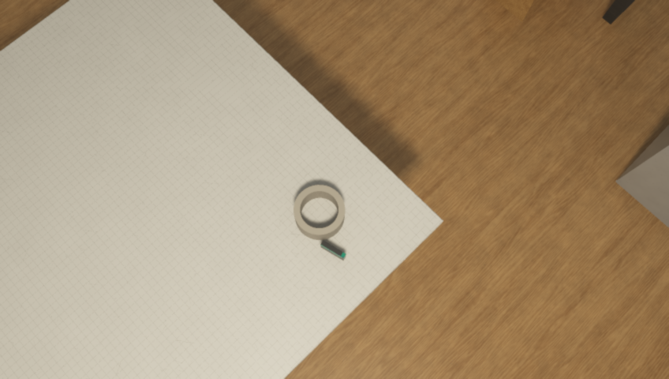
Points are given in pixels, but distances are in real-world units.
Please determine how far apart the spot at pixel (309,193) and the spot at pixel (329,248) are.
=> approx. 115 mm
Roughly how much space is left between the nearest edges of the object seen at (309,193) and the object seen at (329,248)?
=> approx. 7 mm
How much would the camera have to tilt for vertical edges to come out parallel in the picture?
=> approx. 73°
